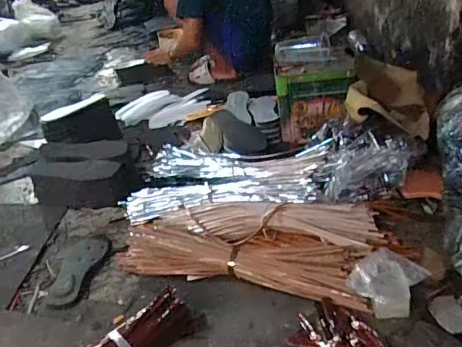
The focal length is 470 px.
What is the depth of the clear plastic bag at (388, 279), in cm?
89.7
